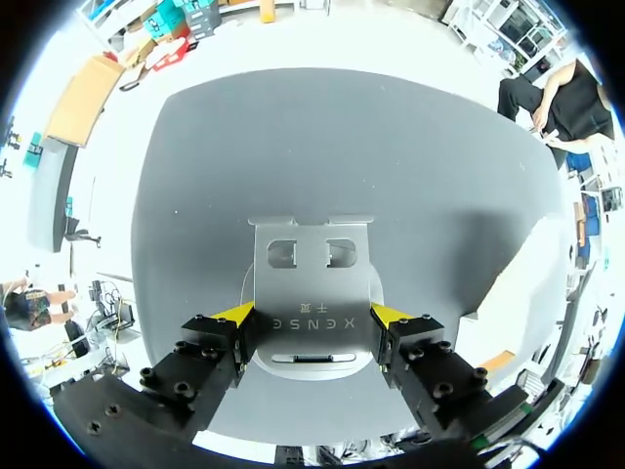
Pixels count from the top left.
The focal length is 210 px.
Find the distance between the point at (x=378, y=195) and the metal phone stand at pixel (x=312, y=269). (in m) About 0.198 metres
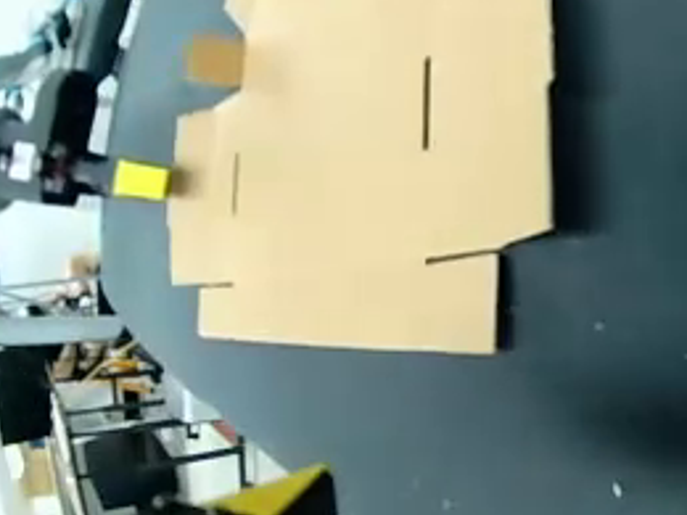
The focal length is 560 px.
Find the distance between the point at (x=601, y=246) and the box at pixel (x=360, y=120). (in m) About 0.147 metres
